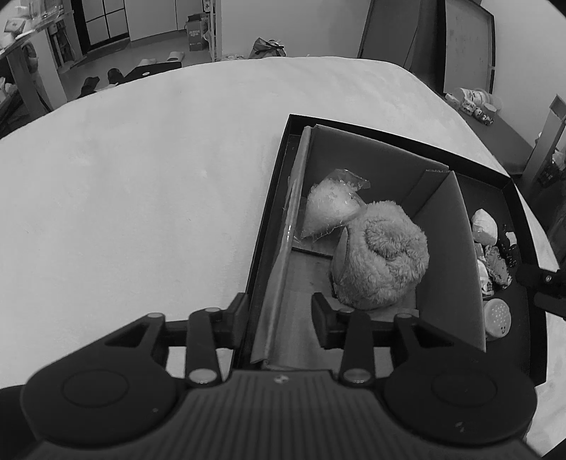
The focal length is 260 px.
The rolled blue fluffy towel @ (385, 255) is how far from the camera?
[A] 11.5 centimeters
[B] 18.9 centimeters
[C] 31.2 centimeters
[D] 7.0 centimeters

B

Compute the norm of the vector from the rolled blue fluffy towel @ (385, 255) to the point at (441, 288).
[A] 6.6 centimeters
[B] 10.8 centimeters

A

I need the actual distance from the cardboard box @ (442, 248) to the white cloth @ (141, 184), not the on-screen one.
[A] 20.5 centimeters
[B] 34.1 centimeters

B

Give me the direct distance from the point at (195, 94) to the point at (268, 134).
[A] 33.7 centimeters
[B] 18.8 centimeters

B

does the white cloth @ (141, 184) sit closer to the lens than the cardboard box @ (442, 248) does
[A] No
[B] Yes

A

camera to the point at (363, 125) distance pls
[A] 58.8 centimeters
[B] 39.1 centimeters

B

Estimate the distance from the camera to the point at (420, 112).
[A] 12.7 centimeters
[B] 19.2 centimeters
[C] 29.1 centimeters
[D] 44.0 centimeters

D

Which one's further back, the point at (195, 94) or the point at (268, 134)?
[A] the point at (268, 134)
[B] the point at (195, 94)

B

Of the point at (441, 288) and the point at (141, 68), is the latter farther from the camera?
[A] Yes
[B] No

A

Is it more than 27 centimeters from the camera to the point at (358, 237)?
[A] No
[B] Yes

A

